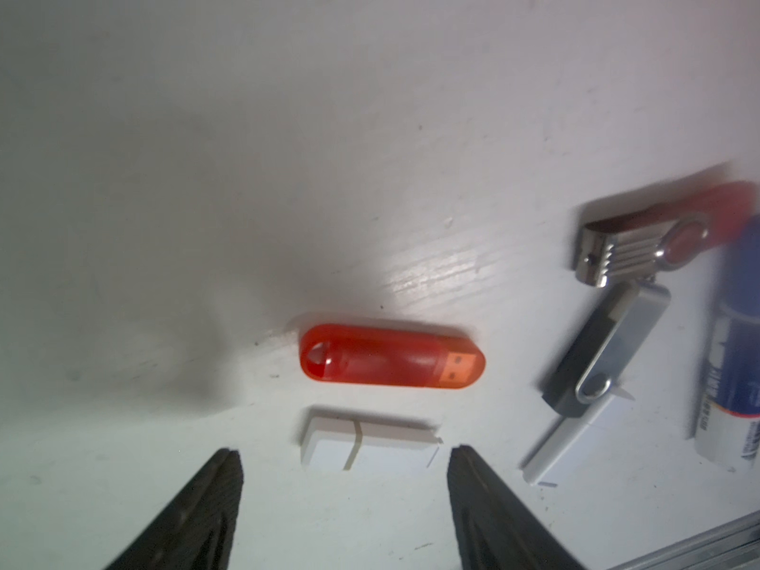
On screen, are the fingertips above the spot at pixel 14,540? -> Yes.
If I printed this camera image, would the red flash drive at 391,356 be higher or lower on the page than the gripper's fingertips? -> The red flash drive at 391,356 is higher in the camera image.
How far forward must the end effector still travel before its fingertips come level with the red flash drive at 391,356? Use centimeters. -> Only counting the approach direction, the red flash drive at 391,356 is forward of the fingertip plane by 1.8 centimeters.
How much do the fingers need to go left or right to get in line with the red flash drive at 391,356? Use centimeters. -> Lining my fingers up with the red flash drive at 391,356 takes a sideways move of 1.3 centimeters right.
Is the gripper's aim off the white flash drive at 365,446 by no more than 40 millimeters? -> Yes.
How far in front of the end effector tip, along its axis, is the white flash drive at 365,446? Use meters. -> Ignoring sideways offset, the white flash drive at 365,446 is ahead of the fingertips along the gripper's pointing direction by 0.019 meters.
